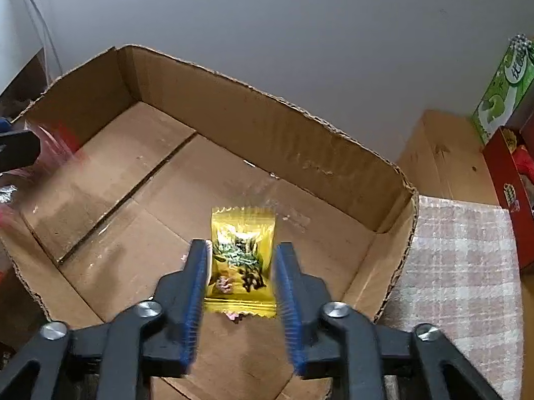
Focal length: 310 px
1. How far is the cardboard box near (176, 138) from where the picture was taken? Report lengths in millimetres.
247 millimetres
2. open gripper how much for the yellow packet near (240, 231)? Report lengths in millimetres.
21 millimetres
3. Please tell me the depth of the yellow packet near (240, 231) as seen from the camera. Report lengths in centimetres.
11.1 centimetres
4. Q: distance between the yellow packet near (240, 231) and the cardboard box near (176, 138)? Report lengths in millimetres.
153 millimetres
